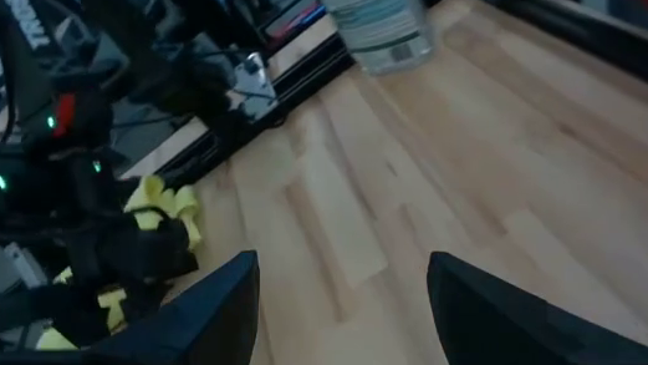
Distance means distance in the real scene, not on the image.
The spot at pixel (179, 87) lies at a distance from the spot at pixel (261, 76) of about 16.1 cm.
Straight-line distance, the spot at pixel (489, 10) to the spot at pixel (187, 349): 53.4 cm.
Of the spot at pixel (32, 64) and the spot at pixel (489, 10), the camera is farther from the spot at pixel (489, 10).
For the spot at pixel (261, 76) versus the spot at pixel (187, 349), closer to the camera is the spot at pixel (187, 349).
